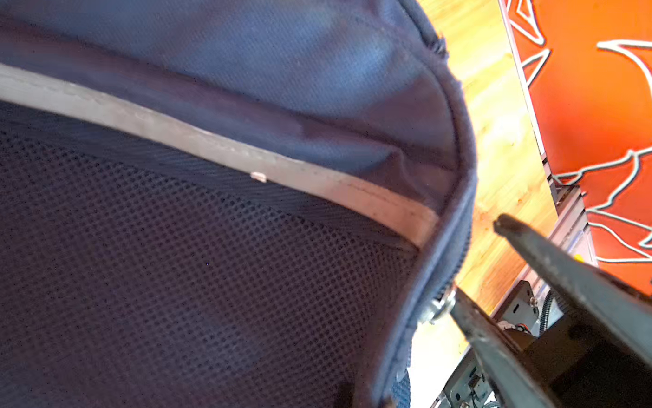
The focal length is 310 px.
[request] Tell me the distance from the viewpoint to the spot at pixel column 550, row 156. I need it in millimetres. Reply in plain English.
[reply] It's roughly 527 mm from the lens.
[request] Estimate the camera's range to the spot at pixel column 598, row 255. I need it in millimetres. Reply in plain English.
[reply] It's 541 mm away.
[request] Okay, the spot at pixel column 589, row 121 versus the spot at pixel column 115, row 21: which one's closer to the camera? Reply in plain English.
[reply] The closer one is the spot at pixel column 115, row 21.
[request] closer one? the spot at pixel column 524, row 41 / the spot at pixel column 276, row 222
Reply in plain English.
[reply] That's the spot at pixel column 276, row 222.
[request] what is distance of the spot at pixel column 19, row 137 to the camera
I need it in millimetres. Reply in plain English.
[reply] I'd say 100 mm.
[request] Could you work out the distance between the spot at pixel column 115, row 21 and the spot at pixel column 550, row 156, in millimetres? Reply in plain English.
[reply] Approximately 634 mm.
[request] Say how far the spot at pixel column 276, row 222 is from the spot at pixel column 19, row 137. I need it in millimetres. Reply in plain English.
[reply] Looks like 75 mm.
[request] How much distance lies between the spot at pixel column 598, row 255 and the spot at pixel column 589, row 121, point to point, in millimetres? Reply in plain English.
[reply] roughly 258 mm
